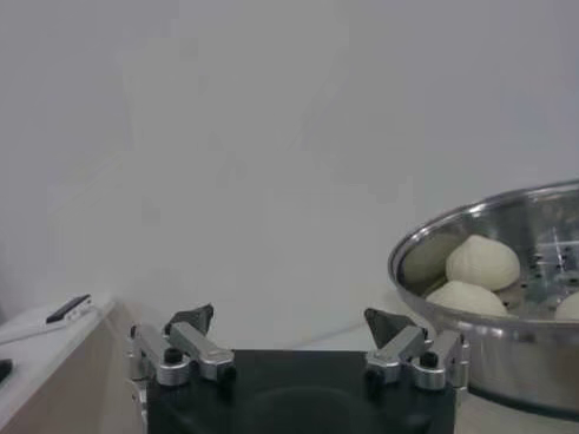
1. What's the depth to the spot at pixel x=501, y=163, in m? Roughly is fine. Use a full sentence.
The spot at pixel x=501, y=163 appears at a camera distance of 0.66 meters.
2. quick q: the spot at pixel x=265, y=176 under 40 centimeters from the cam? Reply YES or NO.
NO
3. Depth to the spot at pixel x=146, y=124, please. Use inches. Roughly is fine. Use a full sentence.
The z-distance from the camera to the spot at pixel x=146, y=124 is 25 inches.
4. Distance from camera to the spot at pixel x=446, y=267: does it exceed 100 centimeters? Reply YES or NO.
NO
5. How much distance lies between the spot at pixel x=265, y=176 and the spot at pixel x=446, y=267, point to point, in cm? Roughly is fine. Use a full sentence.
The estimated distance from the spot at pixel x=446, y=267 to the spot at pixel x=265, y=176 is 32 centimeters.
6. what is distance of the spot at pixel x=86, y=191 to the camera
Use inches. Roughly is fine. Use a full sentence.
The distance from the camera to the spot at pixel x=86, y=191 is 26 inches.
